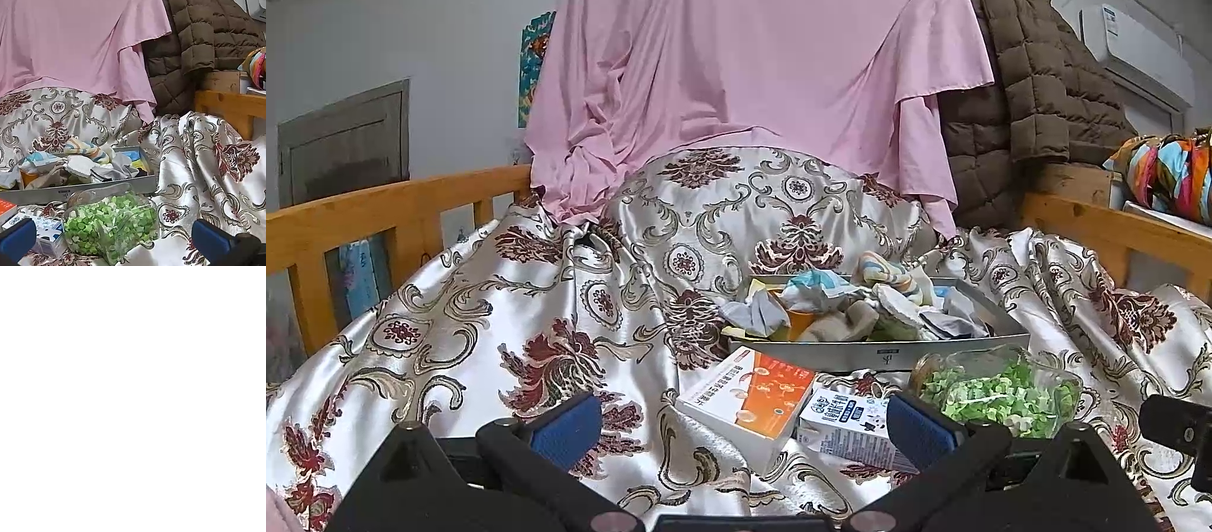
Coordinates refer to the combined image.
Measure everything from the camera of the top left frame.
Of the brown quilted jacket at (x=203, y=42) and the small blue-and-white carton at (x=45, y=233), the one farther from the camera is the brown quilted jacket.
distance from the brown quilted jacket at (x=203, y=42) to the small blue-and-white carton at (x=45, y=233) is roughly 75.7 cm
The distance from the camera to the surface at (x=251, y=40) is 89.5 cm.
The distance from the surface at (x=167, y=63) to the surface at (x=2, y=0) is 96.4 cm.
The image puts the surface at (x=167, y=63) at a depth of 96.5 cm.
Measured from the camera, the closer of the surface at (x=211, y=78) and the surface at (x=7, y=21) is the surface at (x=211, y=78).
